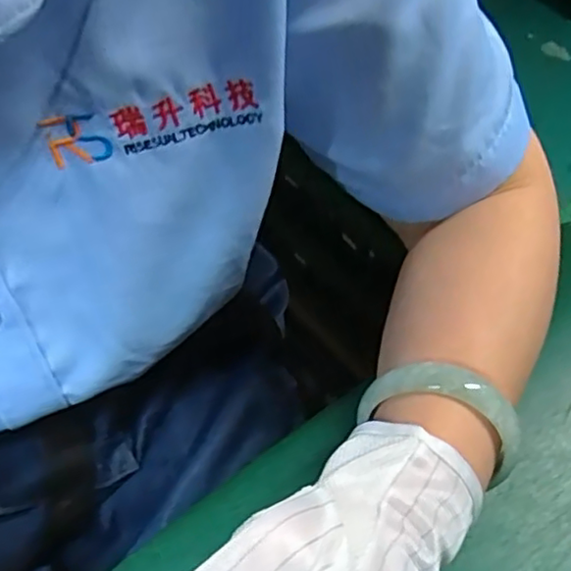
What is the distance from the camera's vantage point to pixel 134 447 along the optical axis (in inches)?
15.15

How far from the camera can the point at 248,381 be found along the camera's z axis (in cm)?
42.7

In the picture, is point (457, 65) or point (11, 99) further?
point (457, 65)

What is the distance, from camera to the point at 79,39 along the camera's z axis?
0.248m

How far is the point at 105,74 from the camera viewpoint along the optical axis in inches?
9.99

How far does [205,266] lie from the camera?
0.303 metres

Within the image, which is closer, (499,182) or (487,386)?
(487,386)

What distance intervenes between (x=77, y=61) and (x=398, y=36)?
0.121 metres

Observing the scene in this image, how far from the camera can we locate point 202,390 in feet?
1.376

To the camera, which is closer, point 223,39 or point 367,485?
point 367,485

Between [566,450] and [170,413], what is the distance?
241 millimetres

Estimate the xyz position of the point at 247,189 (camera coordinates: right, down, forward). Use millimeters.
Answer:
(-15, -39, 288)

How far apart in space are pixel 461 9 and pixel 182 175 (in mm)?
135

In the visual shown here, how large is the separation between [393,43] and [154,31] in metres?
0.092

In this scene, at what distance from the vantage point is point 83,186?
27.4 centimetres

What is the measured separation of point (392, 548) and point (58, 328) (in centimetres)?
18.1

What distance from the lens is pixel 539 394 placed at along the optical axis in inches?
12.14

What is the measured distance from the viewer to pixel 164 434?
0.401 metres

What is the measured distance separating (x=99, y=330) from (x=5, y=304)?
0.127ft

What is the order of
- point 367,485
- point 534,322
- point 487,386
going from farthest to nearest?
point 534,322 > point 487,386 > point 367,485

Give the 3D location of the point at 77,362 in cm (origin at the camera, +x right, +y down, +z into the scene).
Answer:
(-9.5, 3.8, 30.5)

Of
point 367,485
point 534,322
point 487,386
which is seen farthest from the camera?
point 534,322

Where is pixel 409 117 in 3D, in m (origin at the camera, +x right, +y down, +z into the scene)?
(0.055, -0.070, 0.287)
